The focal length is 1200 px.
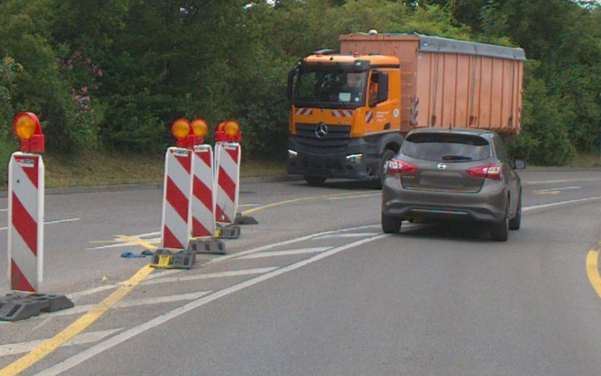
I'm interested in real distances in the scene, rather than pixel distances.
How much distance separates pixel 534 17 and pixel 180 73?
22709 millimetres

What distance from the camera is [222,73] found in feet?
115

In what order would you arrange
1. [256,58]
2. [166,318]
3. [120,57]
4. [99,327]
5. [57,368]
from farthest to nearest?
[256,58], [120,57], [166,318], [99,327], [57,368]

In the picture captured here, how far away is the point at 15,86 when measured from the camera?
2496 centimetres

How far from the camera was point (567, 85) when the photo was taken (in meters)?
48.8

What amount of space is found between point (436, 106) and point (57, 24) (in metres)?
10.3

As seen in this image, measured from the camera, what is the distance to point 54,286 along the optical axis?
408 inches

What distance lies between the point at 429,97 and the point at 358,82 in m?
1.92

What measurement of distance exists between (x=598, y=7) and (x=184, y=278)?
5317 cm

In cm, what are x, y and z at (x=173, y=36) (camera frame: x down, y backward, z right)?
(-367, -3035, -323)

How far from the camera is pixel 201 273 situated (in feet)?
38.4

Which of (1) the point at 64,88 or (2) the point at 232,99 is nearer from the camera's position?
(1) the point at 64,88

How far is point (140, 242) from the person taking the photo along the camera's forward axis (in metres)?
14.6

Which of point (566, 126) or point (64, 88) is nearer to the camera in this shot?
point (64, 88)

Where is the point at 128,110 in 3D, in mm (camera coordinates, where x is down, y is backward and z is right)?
(-1837, -29791, -4300)

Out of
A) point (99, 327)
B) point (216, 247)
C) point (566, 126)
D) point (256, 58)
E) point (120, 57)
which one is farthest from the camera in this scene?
point (566, 126)

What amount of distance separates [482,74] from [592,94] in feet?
57.0

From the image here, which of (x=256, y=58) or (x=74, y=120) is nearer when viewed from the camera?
(x=74, y=120)

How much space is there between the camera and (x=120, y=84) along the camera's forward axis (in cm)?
2977

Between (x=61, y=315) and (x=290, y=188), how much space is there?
64.8 feet

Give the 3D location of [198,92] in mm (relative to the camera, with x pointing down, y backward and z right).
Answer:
(-2436, -32001, -2727)

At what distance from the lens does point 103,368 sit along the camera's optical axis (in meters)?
7.15

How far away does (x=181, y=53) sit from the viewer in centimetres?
3128
